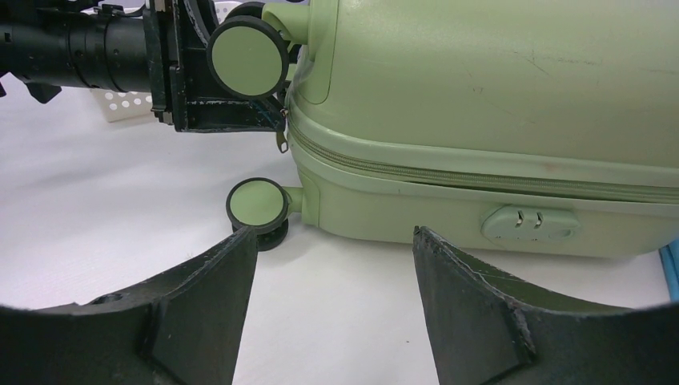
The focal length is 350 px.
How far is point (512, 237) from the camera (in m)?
0.29
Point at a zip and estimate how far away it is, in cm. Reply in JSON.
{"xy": [515, 184], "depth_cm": 26.0}
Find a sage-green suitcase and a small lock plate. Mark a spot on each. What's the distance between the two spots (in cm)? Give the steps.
Sage-green suitcase: pixel (484, 110), depth: about 22.7 cm
Small lock plate: pixel (517, 224), depth: about 28.5 cm
Gap in the image plane: about 9.5 cm
Depth gap = 28.5 - 22.7 = 5.8 cm
Total distance = sqrt(gap in the image plane^2 + depth gap^2) = sqrt(9.5^2 + 5.8^2) = 11.1 cm
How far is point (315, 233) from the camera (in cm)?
35.7
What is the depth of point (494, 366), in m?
0.07
